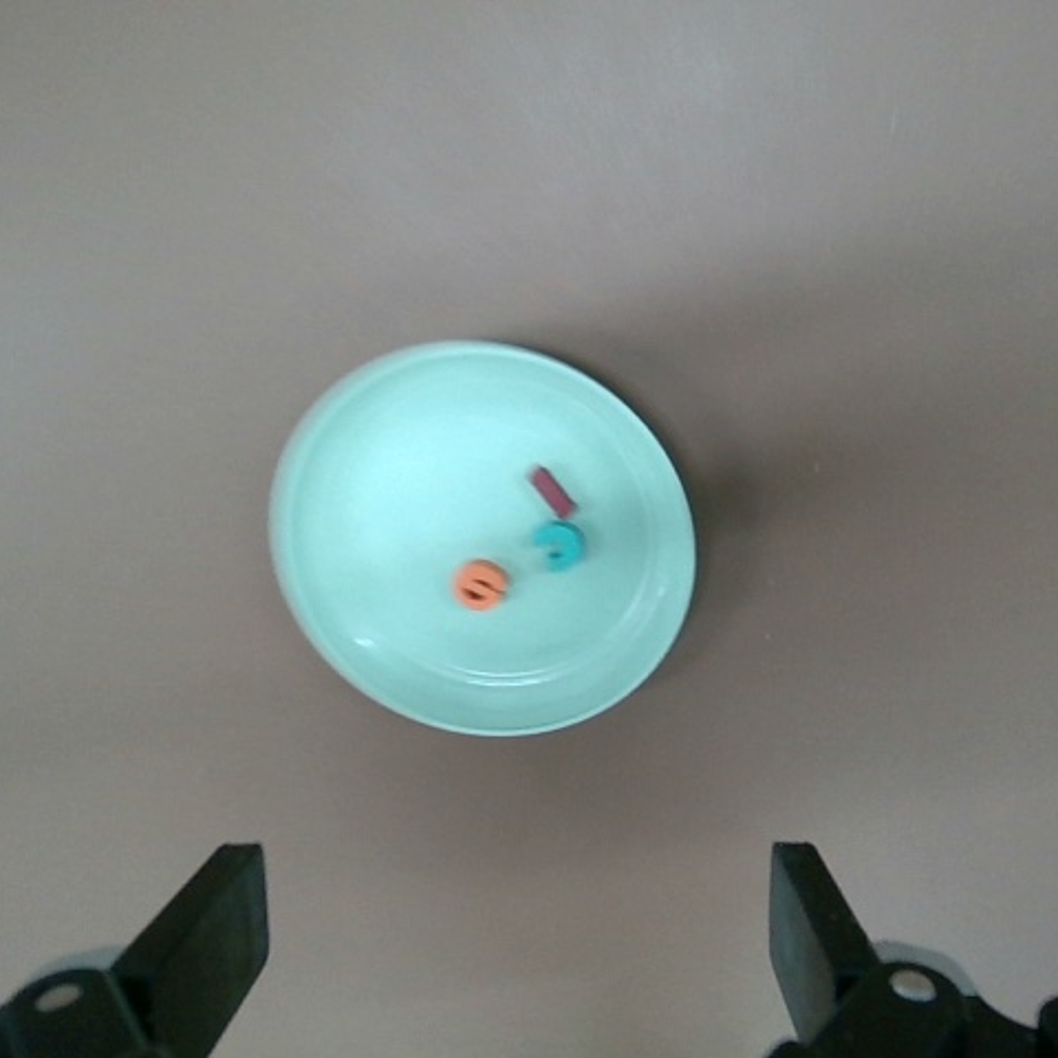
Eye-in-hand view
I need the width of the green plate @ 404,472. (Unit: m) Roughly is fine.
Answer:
About 0.20 meters.
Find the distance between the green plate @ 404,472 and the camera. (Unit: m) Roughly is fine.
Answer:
About 0.40 meters.
